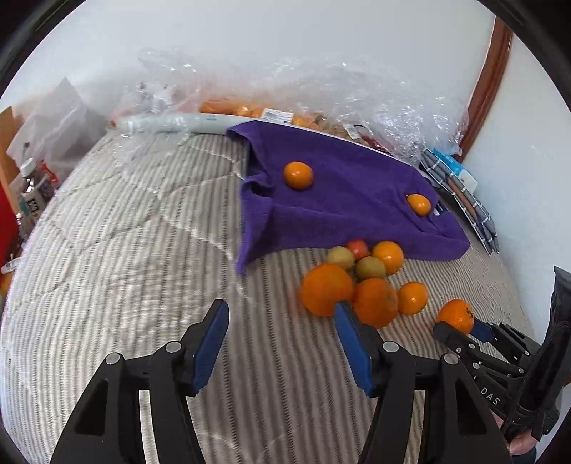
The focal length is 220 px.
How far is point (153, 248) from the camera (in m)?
0.16
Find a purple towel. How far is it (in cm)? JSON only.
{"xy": [355, 197], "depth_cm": 26.8}
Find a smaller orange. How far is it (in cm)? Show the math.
Pixel: (298, 174)
Edges: (284, 175), (313, 175)
Span in the image = 313 - 284 = 29 px
Actual span ≈ 3.2 cm
Distance = focal length * actual span / span in the image = 220 * 3.2 / 29 = 24.3 cm
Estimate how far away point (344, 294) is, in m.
0.15
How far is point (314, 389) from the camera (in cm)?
12.1
